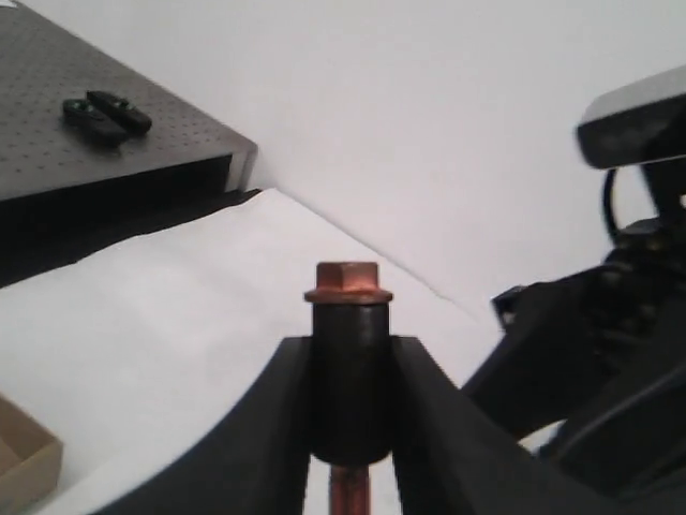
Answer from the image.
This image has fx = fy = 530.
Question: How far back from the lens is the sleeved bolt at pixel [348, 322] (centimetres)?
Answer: around 10.6 cm

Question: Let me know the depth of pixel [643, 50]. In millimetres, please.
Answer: around 581 mm

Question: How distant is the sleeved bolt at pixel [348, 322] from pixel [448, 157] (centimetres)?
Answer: around 64.4 cm

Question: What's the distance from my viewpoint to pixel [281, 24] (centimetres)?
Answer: around 78.2 cm

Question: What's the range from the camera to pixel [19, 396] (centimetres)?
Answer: around 41.8 cm

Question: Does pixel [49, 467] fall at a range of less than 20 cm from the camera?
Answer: no

